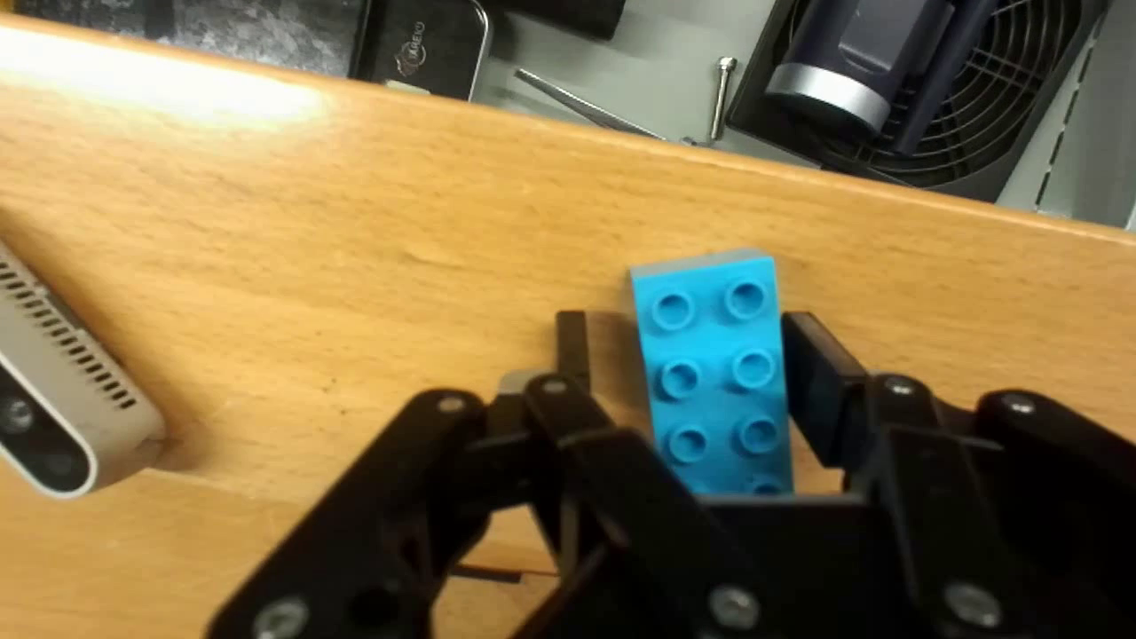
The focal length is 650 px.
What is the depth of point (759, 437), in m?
0.158
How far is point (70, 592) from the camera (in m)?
0.209
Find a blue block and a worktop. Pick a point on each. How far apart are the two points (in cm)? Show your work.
Blue block: at (719, 381), depth ≈ 15.7 cm
Worktop: at (355, 222), depth ≈ 17.5 cm
Difference across the image ≈ 10.2 cm
Depth difference = 17.5 - 15.7 = 1.8 cm
Distance = √(difference across the image² + depth difference²) = √(10.2² + 1.8²) = 10.4 cm
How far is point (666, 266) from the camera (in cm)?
16.5
